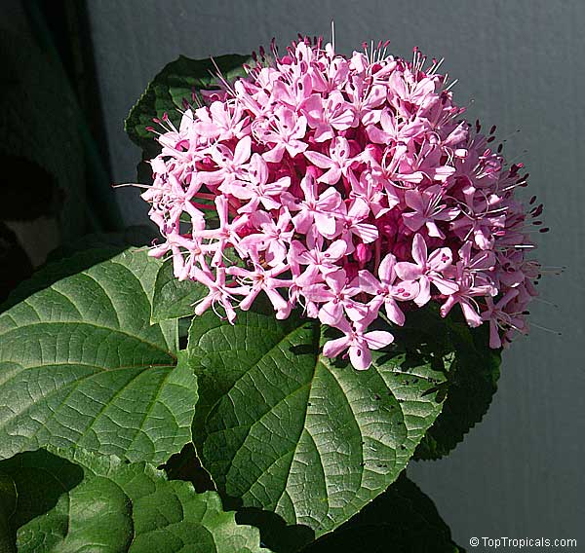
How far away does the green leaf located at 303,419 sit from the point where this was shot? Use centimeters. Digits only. 34.9
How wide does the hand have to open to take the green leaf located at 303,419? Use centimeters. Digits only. 7.1
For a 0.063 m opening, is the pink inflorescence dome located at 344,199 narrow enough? no
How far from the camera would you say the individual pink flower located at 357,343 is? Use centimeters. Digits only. 33.9
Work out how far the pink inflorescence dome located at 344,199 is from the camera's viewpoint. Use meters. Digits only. 0.349
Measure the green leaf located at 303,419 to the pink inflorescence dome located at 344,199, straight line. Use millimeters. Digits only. 71
